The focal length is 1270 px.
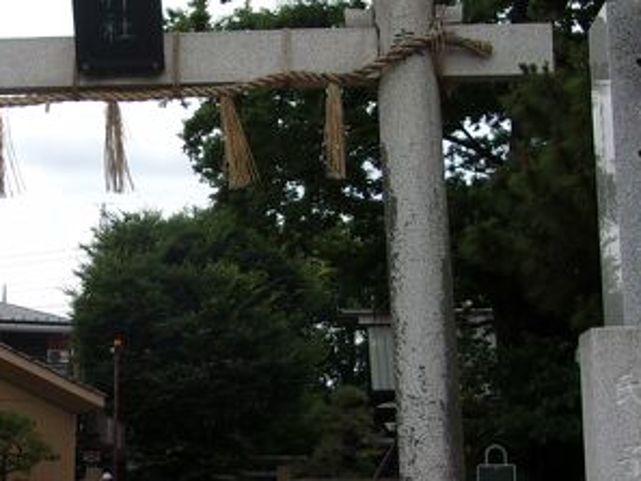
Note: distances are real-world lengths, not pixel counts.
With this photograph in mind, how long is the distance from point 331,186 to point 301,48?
10.5 meters

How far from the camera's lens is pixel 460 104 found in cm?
1831

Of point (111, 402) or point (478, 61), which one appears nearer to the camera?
point (478, 61)

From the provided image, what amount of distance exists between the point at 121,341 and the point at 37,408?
757cm

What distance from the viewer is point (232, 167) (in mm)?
8426

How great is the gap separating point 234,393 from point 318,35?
27069 mm

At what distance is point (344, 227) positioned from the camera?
19704 mm

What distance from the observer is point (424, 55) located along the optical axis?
26.8 ft

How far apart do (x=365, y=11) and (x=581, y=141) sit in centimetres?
169

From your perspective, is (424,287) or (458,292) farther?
(458,292)

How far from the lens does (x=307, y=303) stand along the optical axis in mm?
42450

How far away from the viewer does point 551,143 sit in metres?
8.26

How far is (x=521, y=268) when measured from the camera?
9.03m

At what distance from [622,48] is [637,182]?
2.64ft

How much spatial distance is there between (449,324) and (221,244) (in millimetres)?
30537

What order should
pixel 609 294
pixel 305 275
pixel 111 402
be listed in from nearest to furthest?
1. pixel 609 294
2. pixel 111 402
3. pixel 305 275

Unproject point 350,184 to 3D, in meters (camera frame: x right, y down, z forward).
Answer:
(0.45, -0.84, 19.04)

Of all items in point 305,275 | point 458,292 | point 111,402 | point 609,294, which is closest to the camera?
point 609,294

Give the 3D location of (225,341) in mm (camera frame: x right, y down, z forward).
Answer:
(-2621, 2795, 34769)

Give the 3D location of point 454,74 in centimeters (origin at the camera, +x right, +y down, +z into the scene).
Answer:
(87, -108, 835)

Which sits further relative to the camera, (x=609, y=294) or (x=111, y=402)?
(x=111, y=402)

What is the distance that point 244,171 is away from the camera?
8.42m

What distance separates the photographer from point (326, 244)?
62.9 feet
